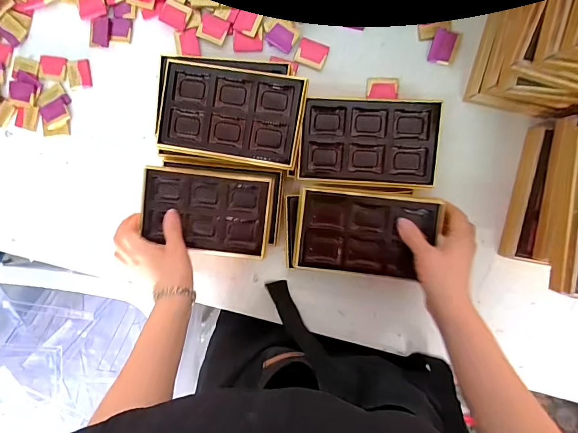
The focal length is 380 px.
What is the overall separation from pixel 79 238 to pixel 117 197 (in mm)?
92

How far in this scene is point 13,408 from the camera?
0.63m

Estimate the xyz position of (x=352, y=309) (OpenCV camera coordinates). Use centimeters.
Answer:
(8.8, 13.2, 54.4)

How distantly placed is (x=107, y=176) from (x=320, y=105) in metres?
0.33

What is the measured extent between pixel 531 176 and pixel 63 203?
2.125ft

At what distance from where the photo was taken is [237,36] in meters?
0.51

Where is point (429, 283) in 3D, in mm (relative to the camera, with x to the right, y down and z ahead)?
(148, 71, 414)

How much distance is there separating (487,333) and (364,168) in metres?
0.22

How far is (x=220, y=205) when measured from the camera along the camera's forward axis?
0.48 m

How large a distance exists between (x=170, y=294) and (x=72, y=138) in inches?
11.77

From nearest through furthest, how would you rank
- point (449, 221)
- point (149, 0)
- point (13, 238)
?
point (449, 221), point (149, 0), point (13, 238)

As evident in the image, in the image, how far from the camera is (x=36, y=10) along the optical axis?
20.33 inches

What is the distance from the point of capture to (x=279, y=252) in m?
0.55

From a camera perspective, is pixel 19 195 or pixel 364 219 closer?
pixel 364 219

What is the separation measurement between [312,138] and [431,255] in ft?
0.63

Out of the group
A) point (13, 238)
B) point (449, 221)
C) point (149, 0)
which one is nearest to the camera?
point (449, 221)

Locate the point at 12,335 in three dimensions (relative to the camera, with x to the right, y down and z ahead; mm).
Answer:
(-503, 216, 651)

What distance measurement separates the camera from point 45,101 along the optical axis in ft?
1.72

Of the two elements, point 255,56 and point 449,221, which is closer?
point 449,221

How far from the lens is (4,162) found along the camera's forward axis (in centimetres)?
54.8

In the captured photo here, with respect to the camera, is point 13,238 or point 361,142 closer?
point 361,142

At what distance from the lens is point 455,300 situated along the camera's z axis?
0.39m

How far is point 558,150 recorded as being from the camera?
0.47m
